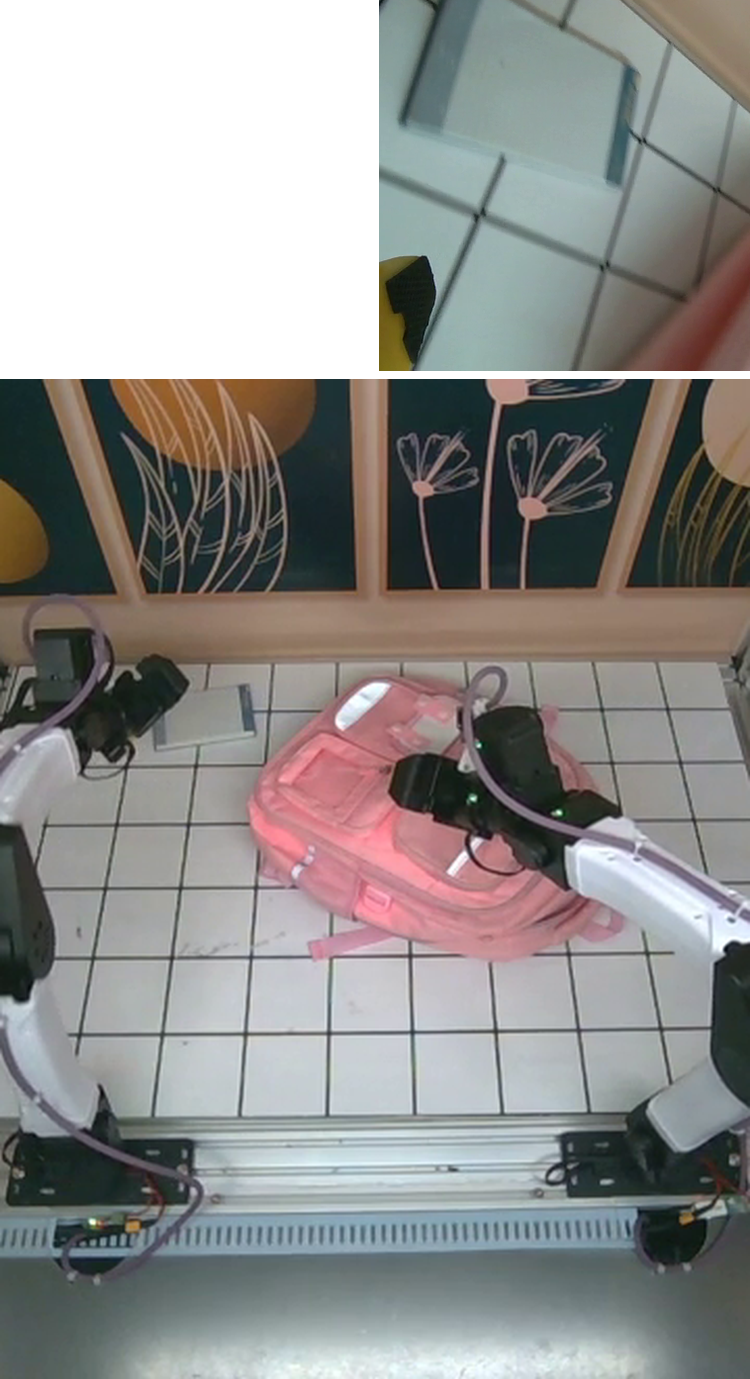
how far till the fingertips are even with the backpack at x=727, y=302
0.137 m
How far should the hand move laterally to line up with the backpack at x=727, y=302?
right 0.096 m
